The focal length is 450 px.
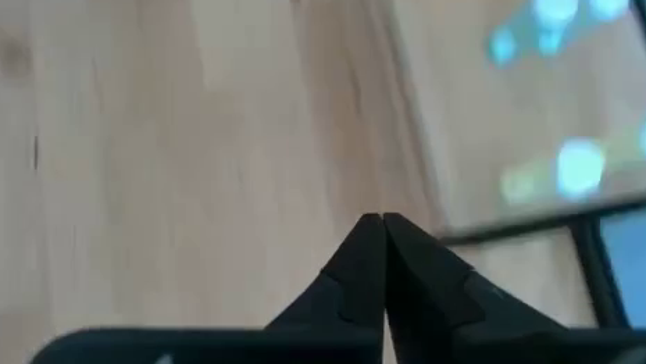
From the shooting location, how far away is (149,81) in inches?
16.11

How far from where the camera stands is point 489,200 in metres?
0.28

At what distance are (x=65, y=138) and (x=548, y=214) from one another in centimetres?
38.5

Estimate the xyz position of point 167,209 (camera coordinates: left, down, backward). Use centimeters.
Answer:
(13.4, 2.3, -39.1)

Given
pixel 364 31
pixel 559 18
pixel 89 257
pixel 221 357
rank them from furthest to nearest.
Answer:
pixel 364 31, pixel 89 257, pixel 559 18, pixel 221 357

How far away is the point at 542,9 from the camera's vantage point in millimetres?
251

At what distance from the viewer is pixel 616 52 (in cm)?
32.6

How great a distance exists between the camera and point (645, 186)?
1.002 feet

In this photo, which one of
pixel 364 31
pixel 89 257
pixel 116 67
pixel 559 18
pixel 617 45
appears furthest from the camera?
pixel 364 31

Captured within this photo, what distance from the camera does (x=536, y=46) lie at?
1.028 ft

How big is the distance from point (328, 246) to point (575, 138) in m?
0.22

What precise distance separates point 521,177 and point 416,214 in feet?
0.54

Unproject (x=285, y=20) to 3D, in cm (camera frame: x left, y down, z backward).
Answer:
(3.8, -16.3, -44.5)

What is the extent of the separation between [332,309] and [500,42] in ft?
0.94

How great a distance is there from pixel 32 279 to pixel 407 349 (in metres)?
0.38

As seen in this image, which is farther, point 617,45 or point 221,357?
point 617,45

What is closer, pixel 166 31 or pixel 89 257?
pixel 89 257

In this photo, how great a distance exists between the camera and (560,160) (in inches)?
9.11

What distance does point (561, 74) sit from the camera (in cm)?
31.4

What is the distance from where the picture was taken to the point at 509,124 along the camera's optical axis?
0.30 meters

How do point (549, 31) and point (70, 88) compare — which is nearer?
point (549, 31)

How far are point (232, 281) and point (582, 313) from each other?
341 millimetres

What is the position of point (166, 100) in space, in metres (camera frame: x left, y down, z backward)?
(0.143, -0.074, -0.409)
